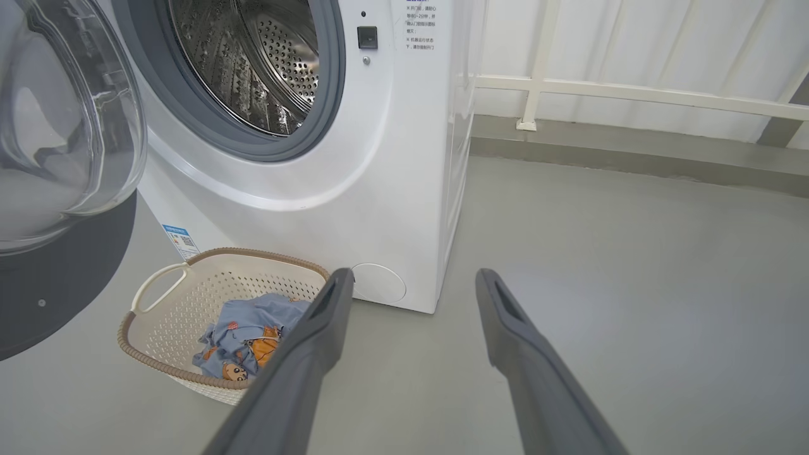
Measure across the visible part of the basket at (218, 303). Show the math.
Actual size ≈ 21.7 cm
Edges: (167, 374), (258, 250)
Apparent size = √((258 - 167)² + (374 - 250)²) = 154 px
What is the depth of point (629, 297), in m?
0.58
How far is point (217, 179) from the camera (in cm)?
49.8
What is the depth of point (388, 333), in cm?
54.2
